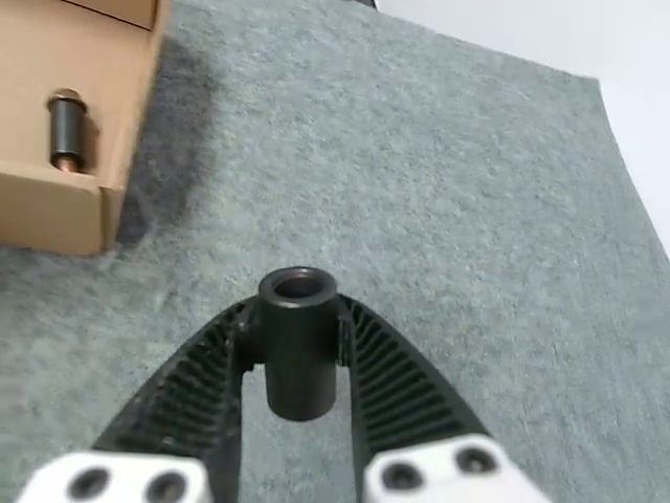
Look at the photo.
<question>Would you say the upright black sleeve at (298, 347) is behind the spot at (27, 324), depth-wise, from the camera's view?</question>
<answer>No</answer>
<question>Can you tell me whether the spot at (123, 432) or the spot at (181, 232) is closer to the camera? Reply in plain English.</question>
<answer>In this photo, of the spot at (123, 432) and the spot at (181, 232), the one closer to the camera is the spot at (123, 432).</answer>
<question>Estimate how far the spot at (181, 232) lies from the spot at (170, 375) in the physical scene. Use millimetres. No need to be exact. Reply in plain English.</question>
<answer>Measured point to point, the spot at (170, 375) and the spot at (181, 232) are 183 millimetres apart.</answer>
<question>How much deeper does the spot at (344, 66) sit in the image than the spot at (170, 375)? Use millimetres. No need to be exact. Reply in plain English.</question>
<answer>Taking the spot at (170, 375) as the reference, the spot at (344, 66) is farther away by 290 millimetres.</answer>
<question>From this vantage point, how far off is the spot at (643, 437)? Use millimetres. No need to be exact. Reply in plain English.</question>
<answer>From the look of it, the spot at (643, 437) is 322 millimetres from the camera.</answer>
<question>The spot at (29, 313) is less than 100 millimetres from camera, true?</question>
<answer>No</answer>
